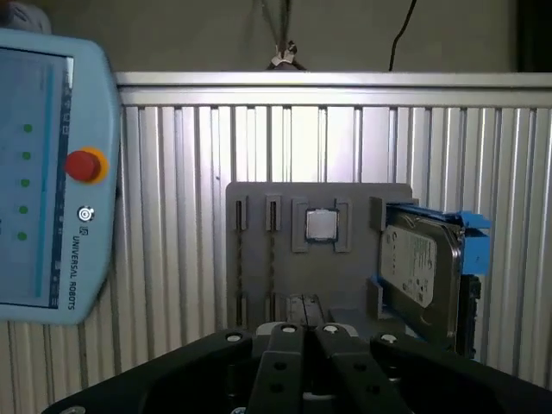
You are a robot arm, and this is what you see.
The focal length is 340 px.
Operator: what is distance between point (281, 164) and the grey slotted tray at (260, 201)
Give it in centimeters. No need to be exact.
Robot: About 5 cm.
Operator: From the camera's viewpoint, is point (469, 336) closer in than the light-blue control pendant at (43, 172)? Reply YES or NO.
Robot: YES
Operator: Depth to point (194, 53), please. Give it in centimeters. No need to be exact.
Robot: 113 cm or so.
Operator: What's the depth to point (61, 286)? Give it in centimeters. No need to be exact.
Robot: Somewhere near 35 cm.
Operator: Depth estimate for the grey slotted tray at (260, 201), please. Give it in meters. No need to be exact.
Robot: About 0.37 m from the camera.
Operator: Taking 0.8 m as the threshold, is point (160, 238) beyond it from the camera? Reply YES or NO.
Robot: NO
